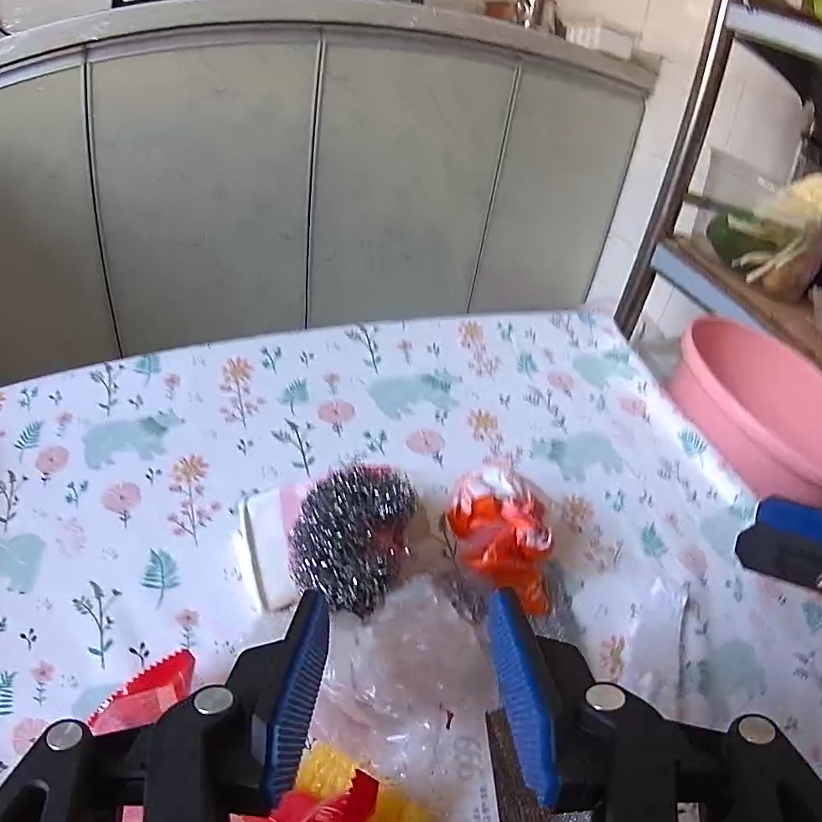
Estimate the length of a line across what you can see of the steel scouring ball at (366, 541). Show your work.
True size ≈ 4.4 cm
Opposite edges: (296, 519), (408, 555)
Size in pixels = √((408 − 296)² + (555 − 519)²) = 118 px
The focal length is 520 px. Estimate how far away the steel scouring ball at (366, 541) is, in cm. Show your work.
Depth = focal length × true size ÷ size in pixels = 520 × 4.4 ÷ 118 = 19.4 cm
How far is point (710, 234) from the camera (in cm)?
55.7
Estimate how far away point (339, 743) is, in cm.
15.5
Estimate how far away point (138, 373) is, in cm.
30.0
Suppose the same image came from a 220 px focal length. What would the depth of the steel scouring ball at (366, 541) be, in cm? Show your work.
Depth = focal length × true size ÷ size in pixels = 220 × 4.4 ÷ 118 = 8.2 cm
